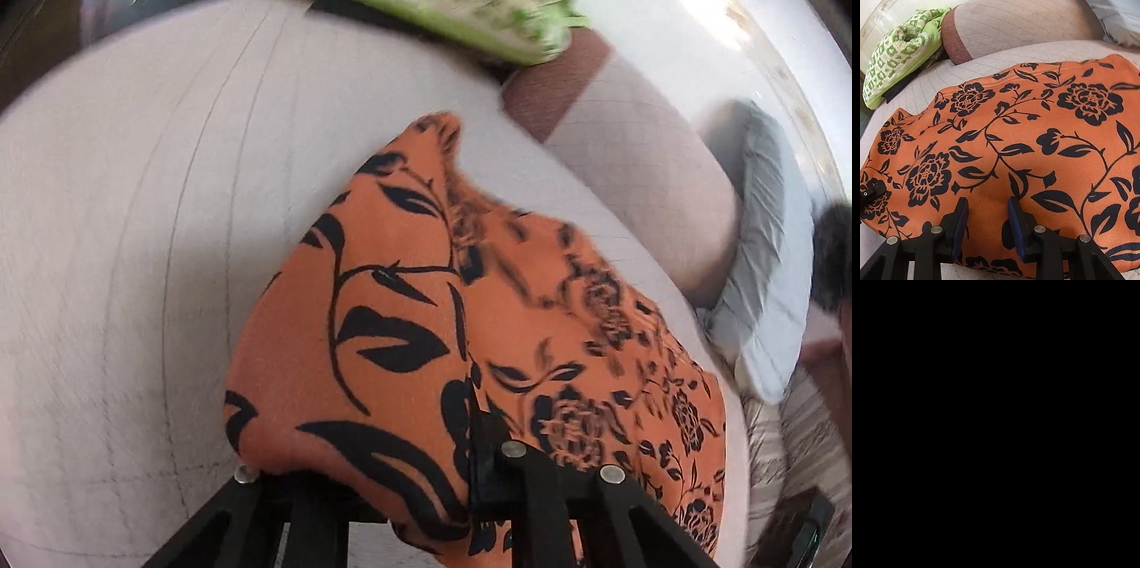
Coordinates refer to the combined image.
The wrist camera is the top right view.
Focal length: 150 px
- How do the surface at 867,179 and the surface at 1091,152 compare, which is closer to the camera?
- The surface at 1091,152
- the depth at the surface at 1064,246? In inches, please.
- 2.4in
- How far is the surface at 1050,123 from where the picture was taken? In inches, please.
- 5.6in
